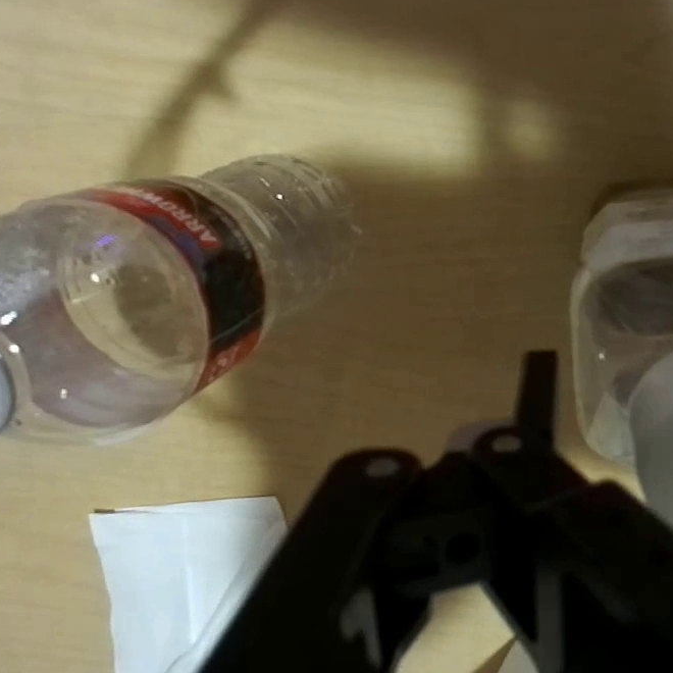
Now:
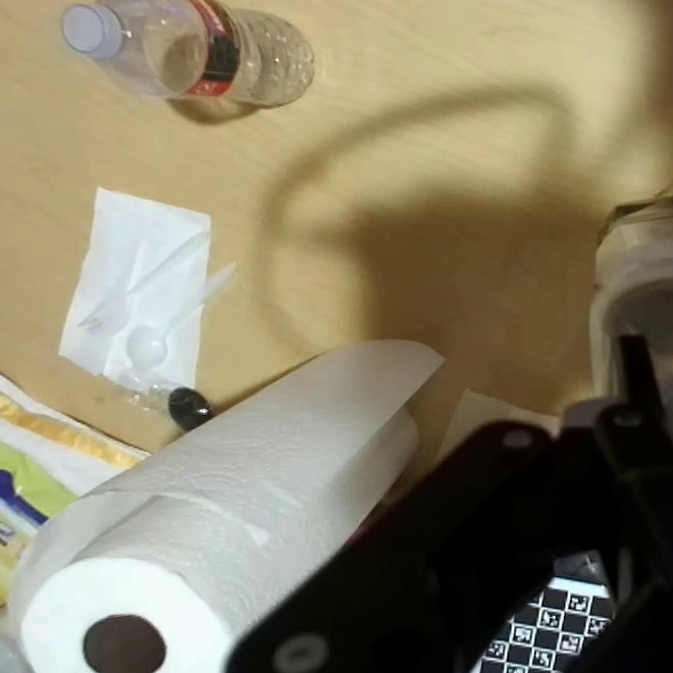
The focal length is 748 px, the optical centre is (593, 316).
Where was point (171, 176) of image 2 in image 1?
[195, 458]
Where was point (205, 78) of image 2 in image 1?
[219, 345]
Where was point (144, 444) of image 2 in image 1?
out of view
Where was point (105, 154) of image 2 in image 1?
[82, 460]
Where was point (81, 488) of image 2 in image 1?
out of view
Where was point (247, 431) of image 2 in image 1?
out of view
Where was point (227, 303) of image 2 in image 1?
hidden
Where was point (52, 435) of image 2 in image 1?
out of view
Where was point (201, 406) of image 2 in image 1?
out of view
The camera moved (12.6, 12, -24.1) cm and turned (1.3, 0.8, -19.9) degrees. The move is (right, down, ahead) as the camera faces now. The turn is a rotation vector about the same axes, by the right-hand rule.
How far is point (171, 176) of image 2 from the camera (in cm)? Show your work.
In image 1: (195, 458)
Lens distortion: small
Corrected for the turn = (195, 458) rotated by (-1.3, -0.8, 19.9) degrees = (153, 329)
Disparity in y = 329 - 176 = 153 px
Pixels from centre = 329 - 316 = 13 px
Depth = (focal length * move down - pixels from centre * move ahead) / disparity = (748 * 12 - 13 * (-24.1)) / 153 = (8976 - (-313.3)) / 153 = 9289.3 / 153 = 60.7 cm
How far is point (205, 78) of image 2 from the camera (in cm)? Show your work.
In image 1: (219, 345)
Lens distortion: small
Corrected for the turn = (219, 345) rotated by (-1.3, -0.8, 19.9) degrees = (216, 230)
Disparity in y = 230 - 78 = 152 px
Pixels from centre = 230 - 316 = -86 px
Depth = (focal length * move down - pixels from centre * move ahead) / disparity = (748 * 12 - (-86) * (-24.1)) / 152 = (8976 - 2072.6) / 152 = 6903.4 / 152 = 45.4 cm
